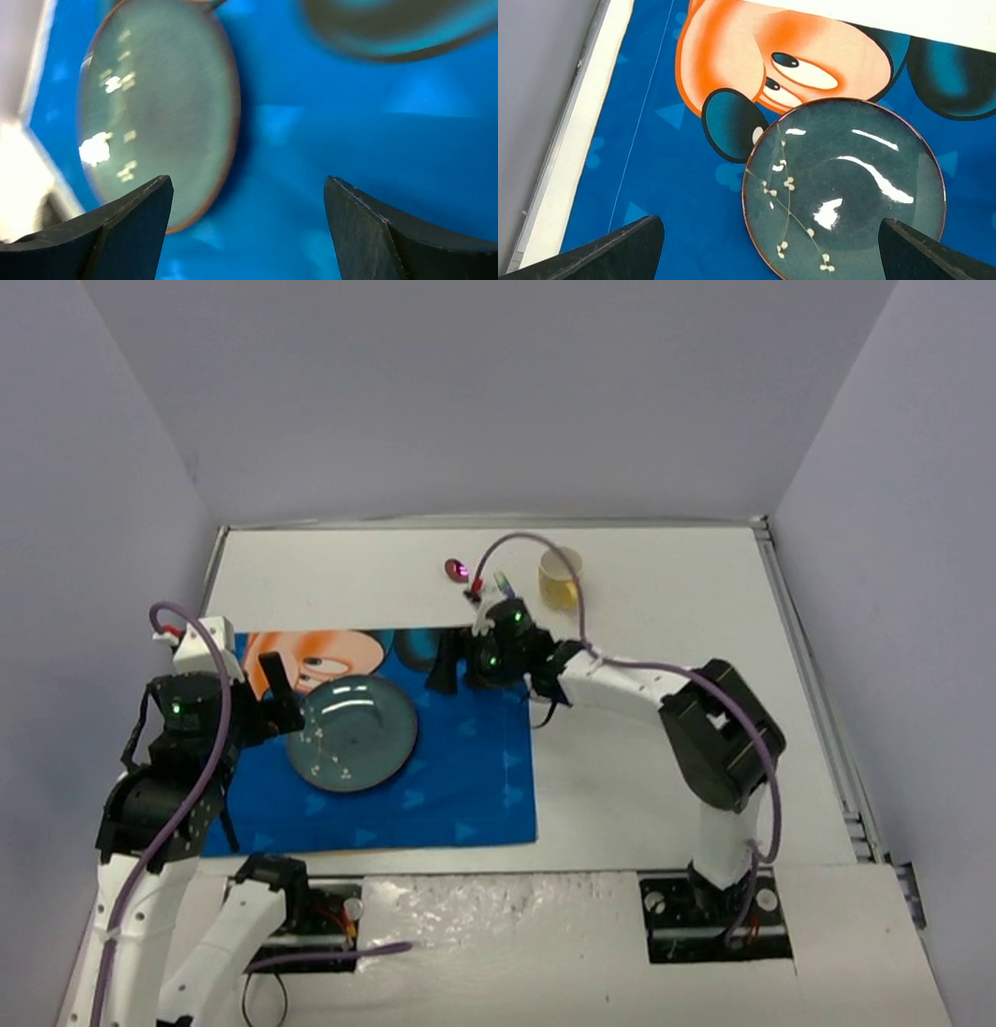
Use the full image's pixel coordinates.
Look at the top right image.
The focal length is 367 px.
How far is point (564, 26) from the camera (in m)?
0.427
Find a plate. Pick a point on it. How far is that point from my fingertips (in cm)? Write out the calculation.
Where the fingertips would meet: pixel (770, 223), depth ≈ 14.9 cm
Plate: pixel (844, 199), depth ≈ 39.6 cm
Forward = object depth - fingertip depth = 39.6 - 14.9 = 24.7 cm
Right of the fingertips ≈ 7.1 cm
Down from the fingertips ≈ 0.2 cm
Straight-line distance = √(forward² + right² + down²) = √(24.7² + 7.1² + 0.2²) = 25.7 cm
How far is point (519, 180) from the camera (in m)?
0.404
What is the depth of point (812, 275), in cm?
36.6
